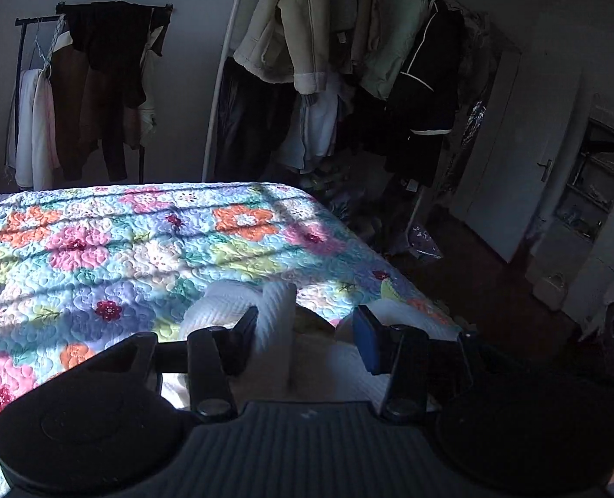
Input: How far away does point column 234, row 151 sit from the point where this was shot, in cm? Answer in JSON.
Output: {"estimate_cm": 117.5}
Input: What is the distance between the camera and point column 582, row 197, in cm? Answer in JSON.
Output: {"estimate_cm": 197.6}
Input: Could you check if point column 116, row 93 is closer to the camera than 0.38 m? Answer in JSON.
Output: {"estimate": false}
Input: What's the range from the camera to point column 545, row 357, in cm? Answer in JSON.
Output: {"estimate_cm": 153.1}
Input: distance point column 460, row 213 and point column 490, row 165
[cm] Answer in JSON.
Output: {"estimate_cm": 59.7}
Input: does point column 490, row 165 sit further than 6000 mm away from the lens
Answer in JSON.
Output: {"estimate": false}
